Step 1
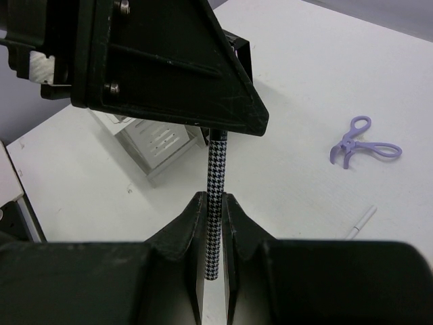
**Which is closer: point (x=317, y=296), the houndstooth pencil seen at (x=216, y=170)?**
point (x=317, y=296)

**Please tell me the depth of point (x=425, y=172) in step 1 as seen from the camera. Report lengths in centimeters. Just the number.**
34.0

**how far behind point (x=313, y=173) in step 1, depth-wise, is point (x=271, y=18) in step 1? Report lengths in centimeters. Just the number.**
22.3

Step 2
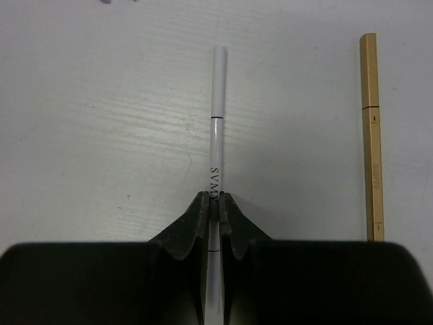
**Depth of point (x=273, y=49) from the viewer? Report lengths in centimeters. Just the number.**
14.8

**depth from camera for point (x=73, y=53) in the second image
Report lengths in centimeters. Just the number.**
15.4

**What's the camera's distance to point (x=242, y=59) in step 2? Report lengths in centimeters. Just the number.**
14.9

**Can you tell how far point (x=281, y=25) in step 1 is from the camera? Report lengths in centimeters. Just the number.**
57.0

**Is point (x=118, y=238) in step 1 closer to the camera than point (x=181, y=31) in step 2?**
No

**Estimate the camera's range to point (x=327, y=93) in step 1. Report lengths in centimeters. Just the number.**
44.4

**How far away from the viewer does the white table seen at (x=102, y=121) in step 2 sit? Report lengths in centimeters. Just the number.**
15.4

